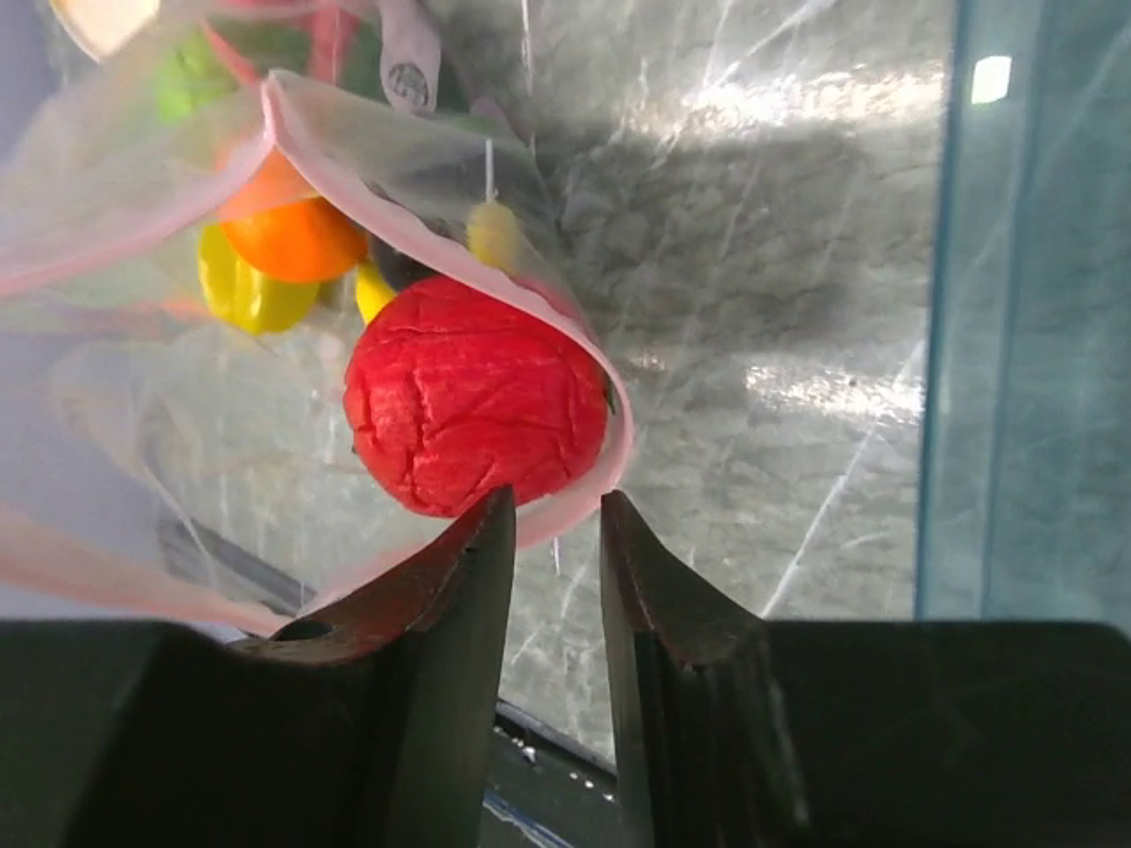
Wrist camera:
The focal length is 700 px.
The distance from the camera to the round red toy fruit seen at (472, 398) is 16.3cm.
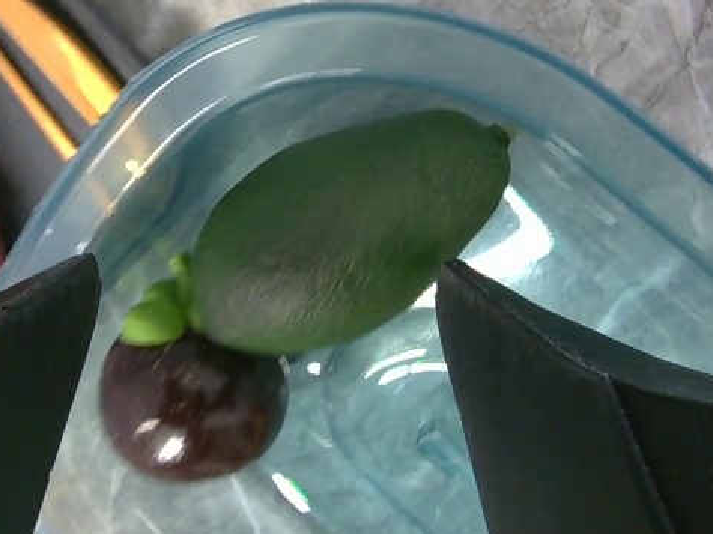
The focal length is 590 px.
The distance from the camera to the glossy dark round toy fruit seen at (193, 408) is 18.2cm.
